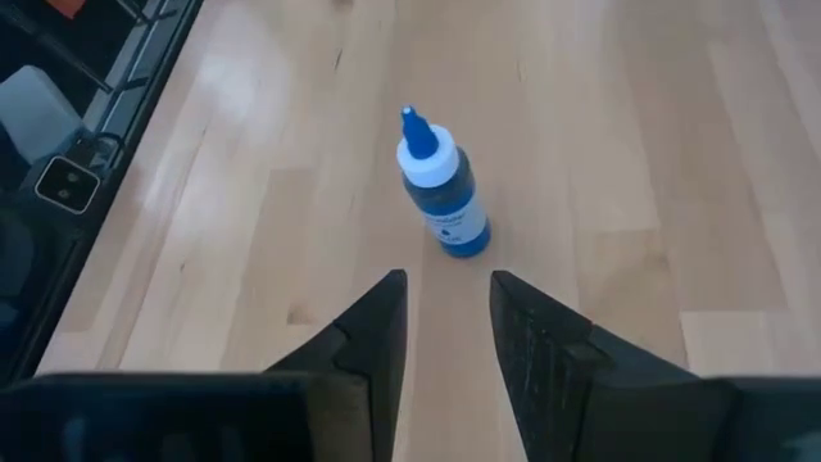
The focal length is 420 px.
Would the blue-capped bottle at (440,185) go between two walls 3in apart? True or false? true
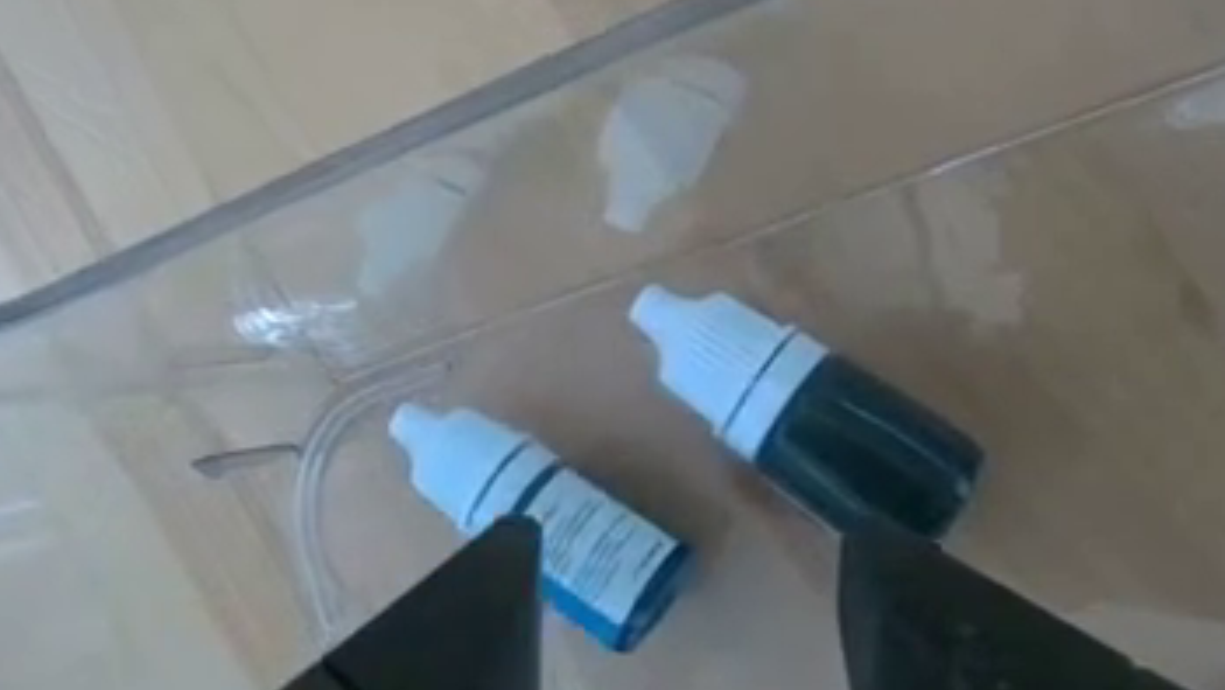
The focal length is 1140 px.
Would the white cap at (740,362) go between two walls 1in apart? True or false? true
